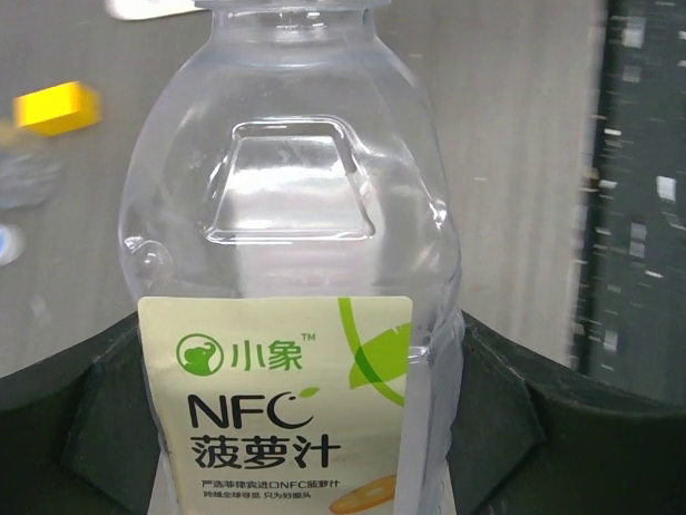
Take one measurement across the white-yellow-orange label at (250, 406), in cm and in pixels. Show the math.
Physical size ≈ 5.1 cm
Edges: (155, 406), (402, 406)
Apparent size = 402 - 155 = 247 px
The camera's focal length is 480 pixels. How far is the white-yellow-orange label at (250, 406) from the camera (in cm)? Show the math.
Distance from the camera = focal length × physical size / apparent size = 480 × 5.1 / 247 = 9.9 cm
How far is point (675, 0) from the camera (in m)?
0.276
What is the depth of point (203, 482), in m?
0.110
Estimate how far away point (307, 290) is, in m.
0.087
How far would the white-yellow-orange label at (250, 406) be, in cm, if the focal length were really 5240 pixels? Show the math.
Distance from the camera = focal length × physical size / apparent size = 5240 × 5.1 / 247 = 108.2 cm
